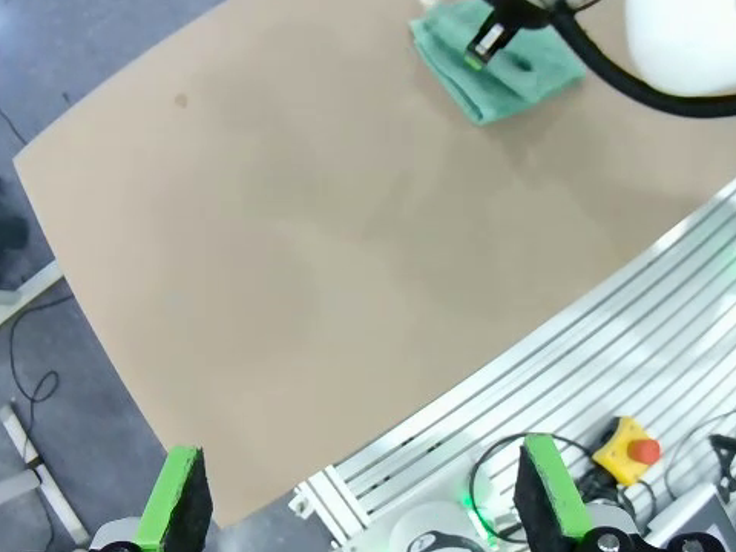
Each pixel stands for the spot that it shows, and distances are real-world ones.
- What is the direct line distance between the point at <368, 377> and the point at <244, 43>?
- 46.7 cm
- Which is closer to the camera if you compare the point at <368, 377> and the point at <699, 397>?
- the point at <368, 377>
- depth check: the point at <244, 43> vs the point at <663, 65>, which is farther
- the point at <244, 43>
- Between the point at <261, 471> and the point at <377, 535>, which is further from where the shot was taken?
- the point at <377, 535>
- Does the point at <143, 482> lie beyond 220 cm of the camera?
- no
